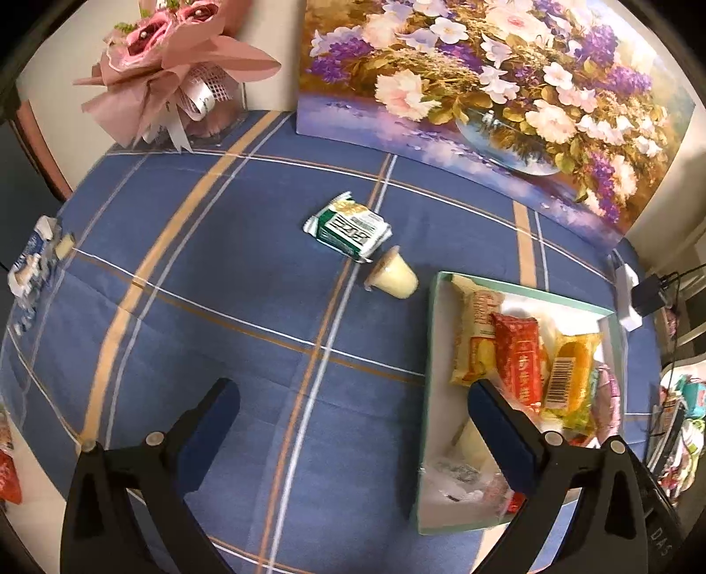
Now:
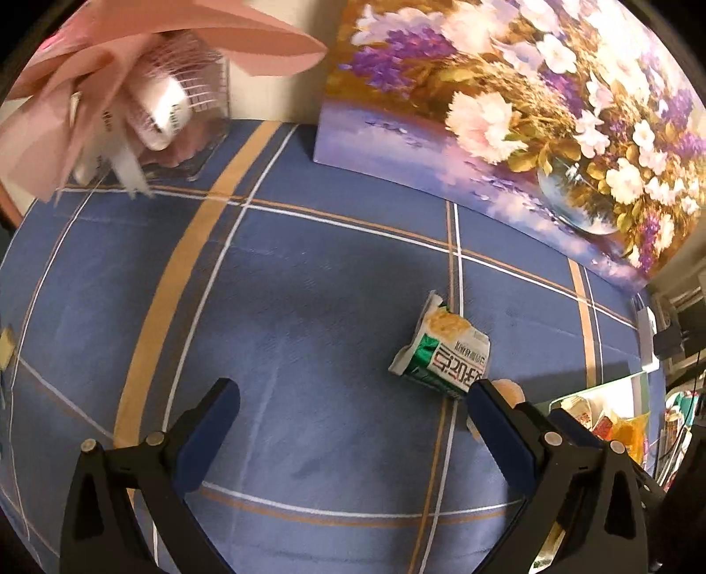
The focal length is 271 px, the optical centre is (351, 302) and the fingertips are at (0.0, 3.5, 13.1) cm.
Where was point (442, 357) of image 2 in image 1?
[338, 221]
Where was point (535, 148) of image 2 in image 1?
[447, 103]
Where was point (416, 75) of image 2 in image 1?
[351, 69]
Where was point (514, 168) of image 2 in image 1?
[435, 121]
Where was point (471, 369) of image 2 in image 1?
[361, 233]
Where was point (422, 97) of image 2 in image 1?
[356, 83]
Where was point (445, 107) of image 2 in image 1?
[372, 86]
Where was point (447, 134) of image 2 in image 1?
[378, 104]
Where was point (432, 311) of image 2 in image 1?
[340, 200]
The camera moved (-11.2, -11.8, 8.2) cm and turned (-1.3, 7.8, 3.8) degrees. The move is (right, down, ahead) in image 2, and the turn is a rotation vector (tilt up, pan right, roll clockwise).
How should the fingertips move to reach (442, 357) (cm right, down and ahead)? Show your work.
Match in image 1: (338, 221)
Lens distortion: small
Without the rotation = (338, 221) rotated by (1.3, -7.8, -3.8) degrees = (295, 215)
Disparity in x = 295 - 442 = -147 px
Pixels from centre = 295 - 351 = -56 px
Depth = (focal length * move right - pixels from centre * move ahead) / disparity = (271 * (-11.2) - (-56) * 8.2) / (-147) = (-3035.2 - (-459.2)) / (-147) = -2576 / (-147) = 17.5 cm
Right of the camera ~ 6.2 cm
Down from the camera ~ 3.7 cm
Offset = (right, down, depth) - fingertips = (6.2, 3.7, 17.5) - (0.0, 3.5, 13.1) = (6.2, 0.2, 4.4) cm
Would closing now pinch that exact spot? no
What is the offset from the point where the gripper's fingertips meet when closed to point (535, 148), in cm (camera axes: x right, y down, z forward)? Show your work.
Match in image 1: (447, 103)
Lens distortion: too large to triangulate
Depth by eye ~ 19.0 cm
Right of the camera ~ 18.2 cm
Down from the camera ~ -15.3 cm
Offset = (right, down, depth) - fingertips = (18.2, -15.3, 19.0) - (0.0, 3.5, 13.1) = (18.2, -18.8, 5.9) cm
Would closing now pinch that exact spot? no
